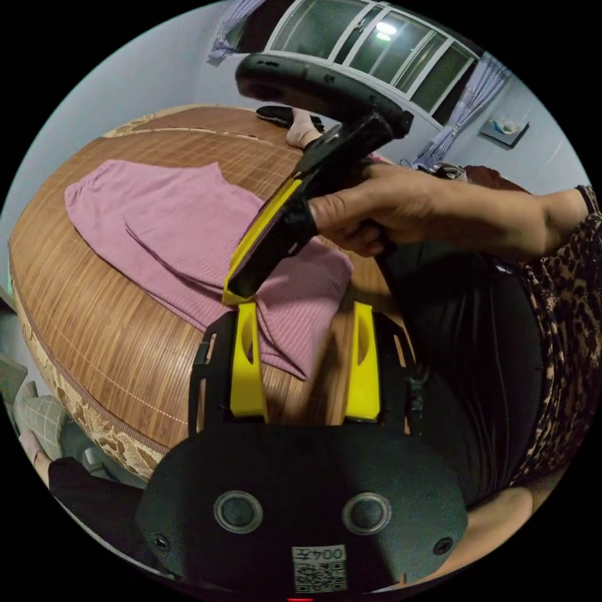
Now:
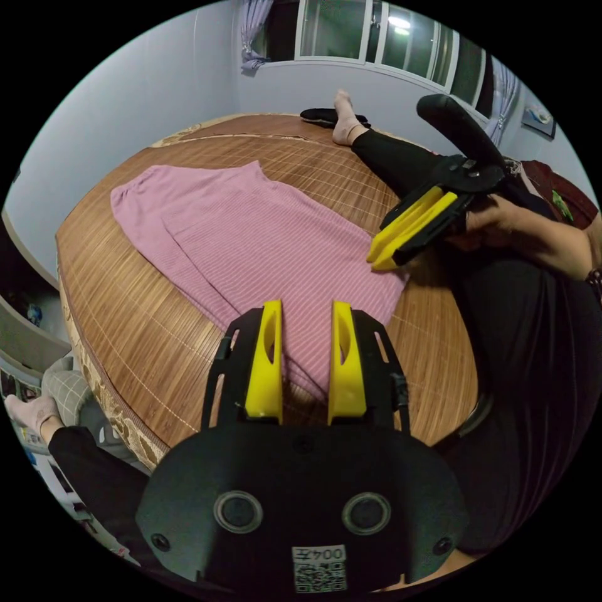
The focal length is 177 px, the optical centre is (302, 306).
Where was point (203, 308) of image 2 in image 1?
[180, 311]
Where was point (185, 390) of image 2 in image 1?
[175, 391]
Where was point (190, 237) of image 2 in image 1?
[157, 242]
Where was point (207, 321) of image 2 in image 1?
[185, 323]
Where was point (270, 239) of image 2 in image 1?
[235, 244]
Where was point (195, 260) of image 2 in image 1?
[166, 265]
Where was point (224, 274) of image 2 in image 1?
[197, 278]
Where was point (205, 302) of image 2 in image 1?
[183, 306]
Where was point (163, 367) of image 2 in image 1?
[149, 373]
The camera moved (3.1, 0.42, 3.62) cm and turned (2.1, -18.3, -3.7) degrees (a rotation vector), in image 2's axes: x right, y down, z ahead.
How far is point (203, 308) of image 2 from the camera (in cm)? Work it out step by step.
In image 1: (180, 311)
Lens distortion: too large to triangulate
Estimated depth ≈ 18.6 cm
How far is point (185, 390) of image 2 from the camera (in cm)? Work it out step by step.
In image 1: (175, 391)
Lens distortion: too large to triangulate
Estimated depth ≈ 14.9 cm
